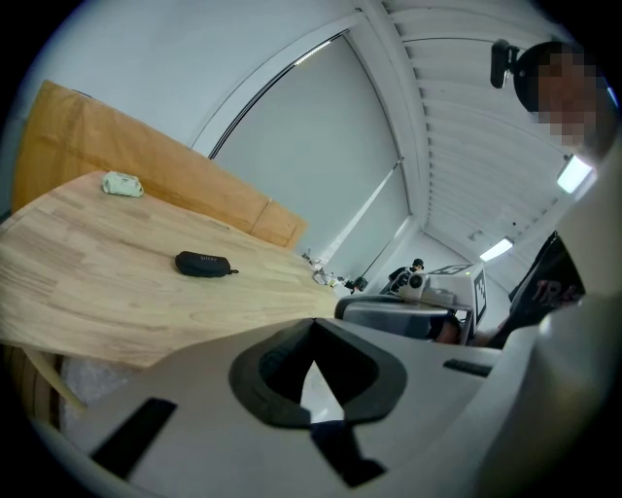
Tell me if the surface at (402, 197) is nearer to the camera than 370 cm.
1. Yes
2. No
1.
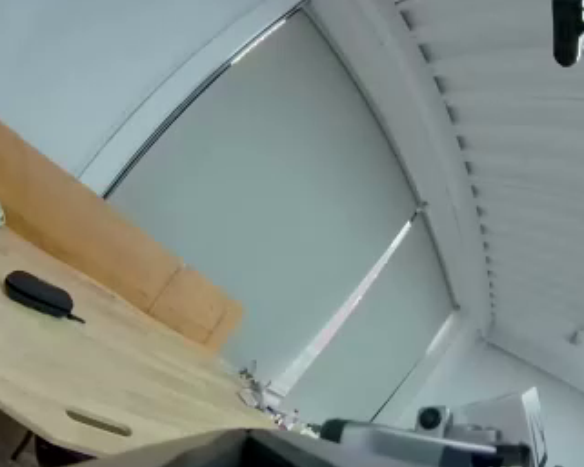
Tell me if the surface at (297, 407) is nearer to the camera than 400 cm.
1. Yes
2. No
1.
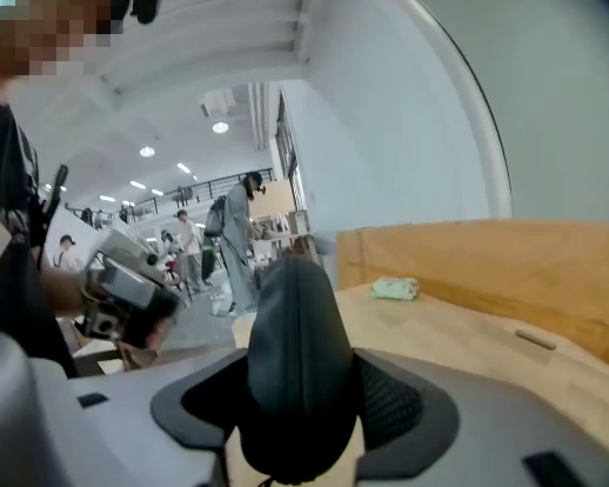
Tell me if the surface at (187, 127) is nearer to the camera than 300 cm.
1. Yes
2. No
2.
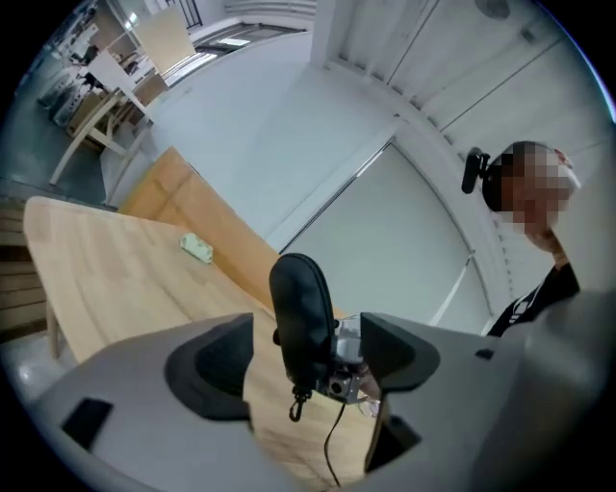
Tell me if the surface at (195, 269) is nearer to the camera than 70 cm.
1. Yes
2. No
1.
